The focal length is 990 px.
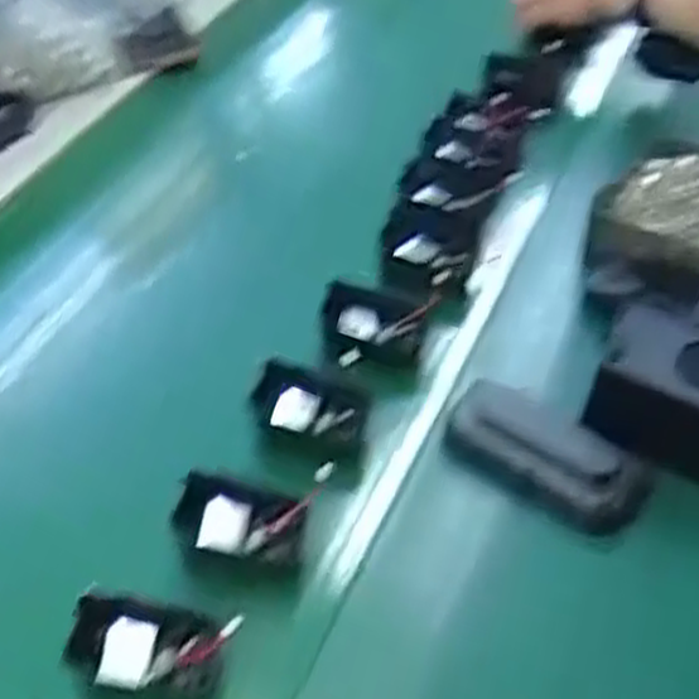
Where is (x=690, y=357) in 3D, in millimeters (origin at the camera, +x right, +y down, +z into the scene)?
(180, 4, 538)

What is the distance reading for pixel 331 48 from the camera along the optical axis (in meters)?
1.669

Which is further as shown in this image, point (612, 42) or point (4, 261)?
point (4, 261)

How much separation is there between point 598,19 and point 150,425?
2.422 ft

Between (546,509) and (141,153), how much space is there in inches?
26.85

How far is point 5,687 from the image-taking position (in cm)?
114.8

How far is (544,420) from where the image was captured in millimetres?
550

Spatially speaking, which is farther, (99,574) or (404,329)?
(99,574)

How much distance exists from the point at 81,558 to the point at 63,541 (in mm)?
31

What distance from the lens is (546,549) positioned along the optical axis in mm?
554

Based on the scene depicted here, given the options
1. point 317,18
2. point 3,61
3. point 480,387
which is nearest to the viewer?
point 480,387

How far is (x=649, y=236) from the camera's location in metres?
0.658

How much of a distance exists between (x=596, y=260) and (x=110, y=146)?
587mm

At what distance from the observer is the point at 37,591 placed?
117.6cm

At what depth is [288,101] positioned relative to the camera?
1831 mm

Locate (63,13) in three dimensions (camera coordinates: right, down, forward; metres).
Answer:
(-0.274, -0.322, 0.930)

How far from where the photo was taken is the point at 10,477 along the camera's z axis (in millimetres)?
1202

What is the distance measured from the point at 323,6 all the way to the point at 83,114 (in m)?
0.694

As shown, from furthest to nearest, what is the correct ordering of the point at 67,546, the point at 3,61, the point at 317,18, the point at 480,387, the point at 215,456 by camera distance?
the point at 317,18 > the point at 215,456 > the point at 67,546 > the point at 3,61 > the point at 480,387

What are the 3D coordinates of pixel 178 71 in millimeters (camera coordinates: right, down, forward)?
(-167, -272, 956)

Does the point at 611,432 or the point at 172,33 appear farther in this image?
the point at 172,33

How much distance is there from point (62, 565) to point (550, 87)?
2.598 feet

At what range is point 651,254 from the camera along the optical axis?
65.0 centimetres
